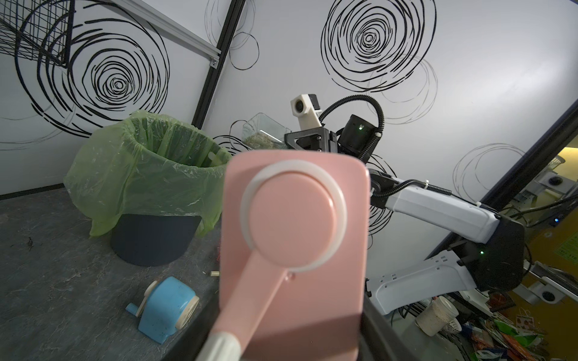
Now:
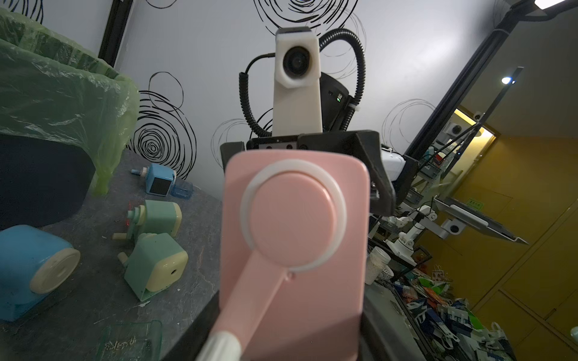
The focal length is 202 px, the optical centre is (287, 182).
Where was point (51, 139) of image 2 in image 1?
[186, 215]
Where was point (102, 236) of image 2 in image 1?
[203, 272]
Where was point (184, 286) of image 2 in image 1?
hidden
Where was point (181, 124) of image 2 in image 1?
hidden
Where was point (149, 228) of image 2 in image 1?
hidden
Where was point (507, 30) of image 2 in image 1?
out of view
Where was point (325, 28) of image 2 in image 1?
[391, 76]
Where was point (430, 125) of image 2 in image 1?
[517, 173]
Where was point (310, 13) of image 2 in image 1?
[376, 63]
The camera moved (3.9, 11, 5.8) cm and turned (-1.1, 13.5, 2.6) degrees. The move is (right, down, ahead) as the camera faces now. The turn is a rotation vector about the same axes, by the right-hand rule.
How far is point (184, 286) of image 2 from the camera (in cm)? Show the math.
In image 1: hidden, so can't triangulate
Estimated depth ≈ 36.9 cm
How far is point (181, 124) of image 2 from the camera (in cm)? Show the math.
In image 1: hidden, so can't triangulate
Estimated depth ≈ 70.3 cm
